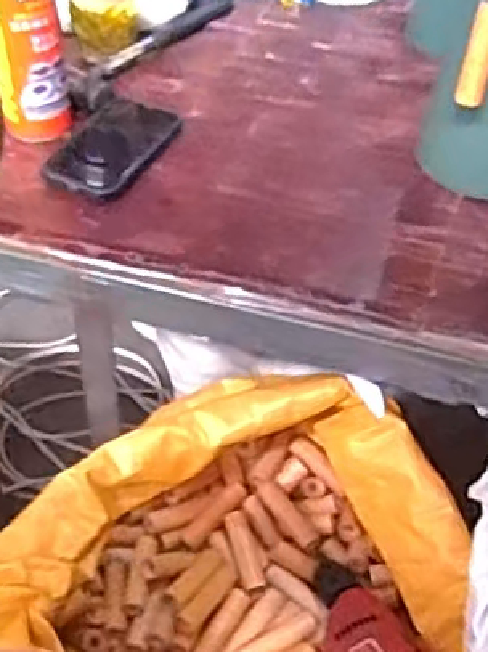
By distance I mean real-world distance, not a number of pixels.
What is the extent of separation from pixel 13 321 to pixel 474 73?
1107 mm

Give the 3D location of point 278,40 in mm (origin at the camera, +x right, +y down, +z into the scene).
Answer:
(39, -322, 1070)

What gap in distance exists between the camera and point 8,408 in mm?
1564

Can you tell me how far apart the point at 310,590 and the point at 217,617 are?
3.66 inches

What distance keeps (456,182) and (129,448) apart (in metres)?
0.392

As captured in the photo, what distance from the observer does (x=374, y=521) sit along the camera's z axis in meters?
0.861

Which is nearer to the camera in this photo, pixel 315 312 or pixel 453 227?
pixel 315 312

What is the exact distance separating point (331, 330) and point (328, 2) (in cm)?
54.8

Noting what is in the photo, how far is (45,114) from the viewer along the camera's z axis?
90.1 cm

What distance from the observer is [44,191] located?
2.785 ft

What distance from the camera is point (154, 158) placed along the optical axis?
88.9 cm

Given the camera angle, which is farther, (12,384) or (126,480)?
(12,384)

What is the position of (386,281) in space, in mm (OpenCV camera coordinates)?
(118, -36, 775)

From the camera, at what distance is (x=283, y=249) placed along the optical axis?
0.789m

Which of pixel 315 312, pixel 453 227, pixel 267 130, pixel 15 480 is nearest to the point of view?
pixel 315 312

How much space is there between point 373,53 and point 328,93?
0.104 metres

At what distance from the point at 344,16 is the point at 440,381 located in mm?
543

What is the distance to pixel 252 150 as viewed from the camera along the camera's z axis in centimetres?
90.4

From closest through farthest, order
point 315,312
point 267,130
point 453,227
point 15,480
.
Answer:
1. point 315,312
2. point 453,227
3. point 267,130
4. point 15,480

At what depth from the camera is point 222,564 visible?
0.884 meters

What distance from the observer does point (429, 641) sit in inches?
31.69

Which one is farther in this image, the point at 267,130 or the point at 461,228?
the point at 267,130

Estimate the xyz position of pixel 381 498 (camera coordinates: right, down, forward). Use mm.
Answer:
(128, 161, 853)
